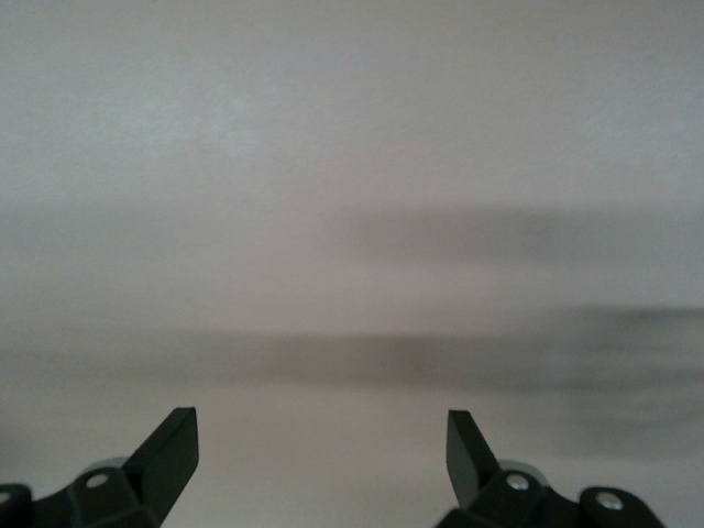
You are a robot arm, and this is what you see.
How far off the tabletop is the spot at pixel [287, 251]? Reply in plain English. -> It's 0 millimetres up.
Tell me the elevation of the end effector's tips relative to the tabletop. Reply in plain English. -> I'd estimate 106 millimetres.
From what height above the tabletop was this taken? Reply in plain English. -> The camera is at 253 millimetres.
